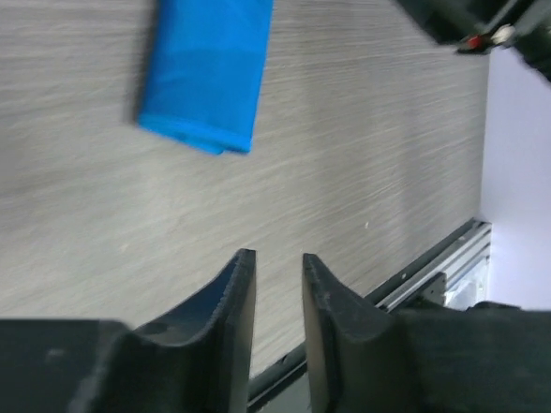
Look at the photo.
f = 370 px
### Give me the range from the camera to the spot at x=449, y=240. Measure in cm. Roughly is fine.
About 62 cm.

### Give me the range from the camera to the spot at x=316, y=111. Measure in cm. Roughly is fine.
About 35 cm.

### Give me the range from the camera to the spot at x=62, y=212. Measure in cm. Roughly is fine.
About 23 cm.

